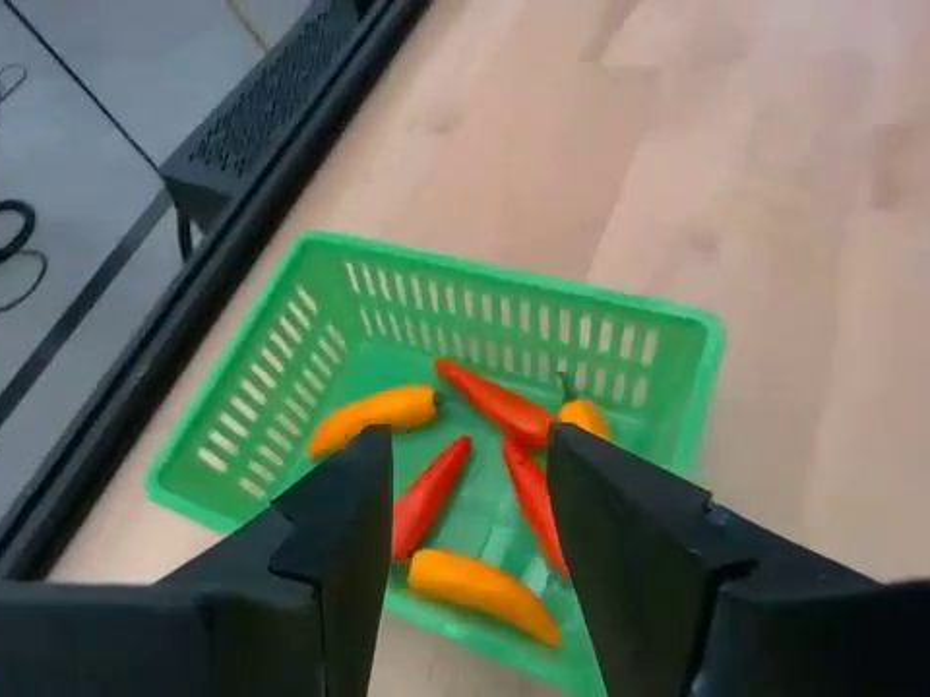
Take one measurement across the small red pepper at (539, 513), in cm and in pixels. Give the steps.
Physical size ≈ 4.6 cm
Endpoints: (516, 441), (557, 570)
Size in the image = sqrt((557 - 516)^2 + (570 - 441)^2) = 135 px
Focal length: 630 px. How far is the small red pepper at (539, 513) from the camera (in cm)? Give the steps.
Depth = focal length * physical size / size in the image = 630 * 4.6 / 135 = 21.5 cm
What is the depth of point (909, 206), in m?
0.252
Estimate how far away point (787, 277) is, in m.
0.247
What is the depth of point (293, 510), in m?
0.073
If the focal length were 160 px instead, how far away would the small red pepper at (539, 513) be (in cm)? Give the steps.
Depth = focal length * physical size / size in the image = 160 * 4.6 / 135 = 5.5 cm
